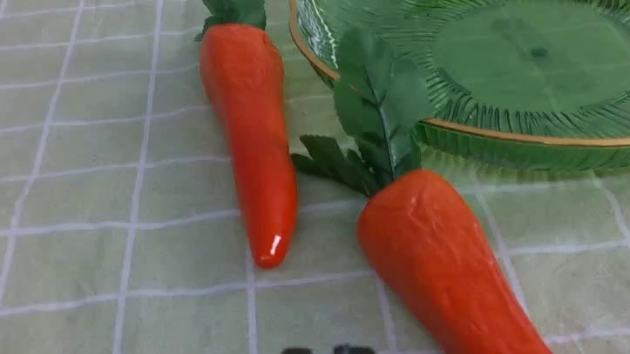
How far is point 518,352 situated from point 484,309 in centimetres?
1.7

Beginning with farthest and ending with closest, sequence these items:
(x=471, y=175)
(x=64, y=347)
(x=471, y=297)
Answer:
(x=471, y=175) → (x=64, y=347) → (x=471, y=297)

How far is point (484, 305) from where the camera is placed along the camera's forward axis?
0.242 m

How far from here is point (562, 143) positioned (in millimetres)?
287

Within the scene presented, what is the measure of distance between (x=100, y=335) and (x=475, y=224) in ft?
0.447

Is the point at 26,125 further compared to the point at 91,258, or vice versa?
the point at 26,125

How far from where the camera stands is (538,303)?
0.902 ft

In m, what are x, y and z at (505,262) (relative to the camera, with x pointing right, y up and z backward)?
(0.071, -0.032, -0.291)

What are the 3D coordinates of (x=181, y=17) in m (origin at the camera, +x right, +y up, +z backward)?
(-0.075, 0.090, -0.449)

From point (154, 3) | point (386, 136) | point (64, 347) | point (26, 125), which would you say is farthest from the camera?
point (154, 3)

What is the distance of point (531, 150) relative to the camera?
0.294 metres

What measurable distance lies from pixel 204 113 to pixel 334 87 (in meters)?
0.081

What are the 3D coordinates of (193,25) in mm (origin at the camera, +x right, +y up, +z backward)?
(-67, 84, -441)

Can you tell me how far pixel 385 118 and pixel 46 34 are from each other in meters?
0.232

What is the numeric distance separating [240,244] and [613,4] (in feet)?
0.830

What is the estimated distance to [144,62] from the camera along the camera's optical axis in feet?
1.361

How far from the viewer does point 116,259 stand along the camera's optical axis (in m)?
0.305

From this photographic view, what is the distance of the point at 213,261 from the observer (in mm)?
301

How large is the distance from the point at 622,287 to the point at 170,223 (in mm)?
173

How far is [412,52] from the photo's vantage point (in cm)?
40.5

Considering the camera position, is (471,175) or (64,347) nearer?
(64,347)

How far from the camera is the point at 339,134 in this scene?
35.8 centimetres

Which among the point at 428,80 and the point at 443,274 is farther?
the point at 428,80
